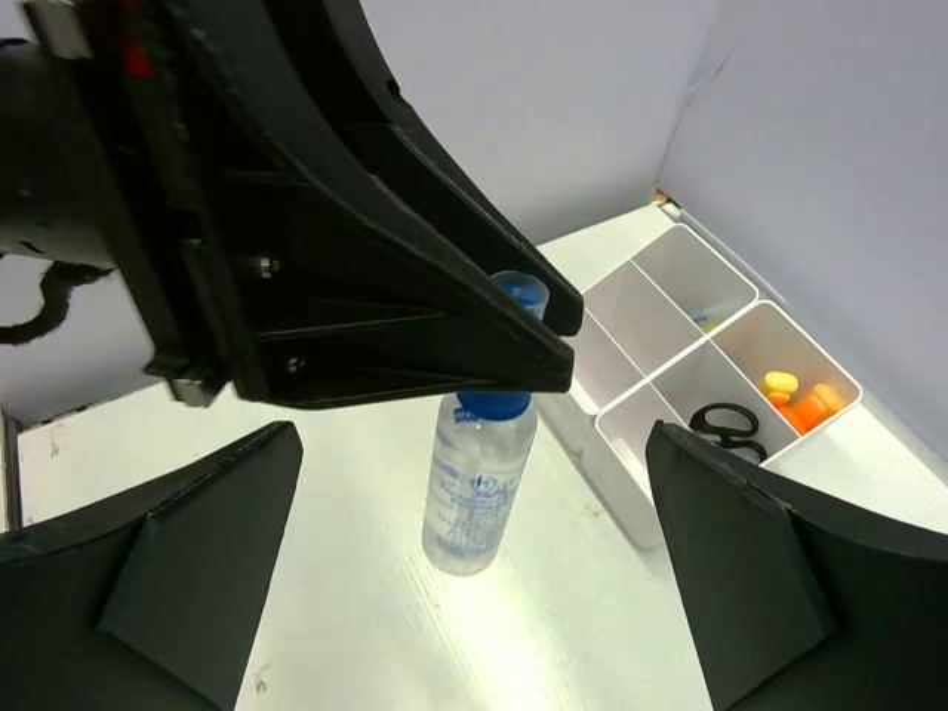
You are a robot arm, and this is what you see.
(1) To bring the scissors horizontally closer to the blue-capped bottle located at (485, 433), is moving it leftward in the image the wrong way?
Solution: No
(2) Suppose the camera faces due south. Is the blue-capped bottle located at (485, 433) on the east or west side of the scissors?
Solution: East
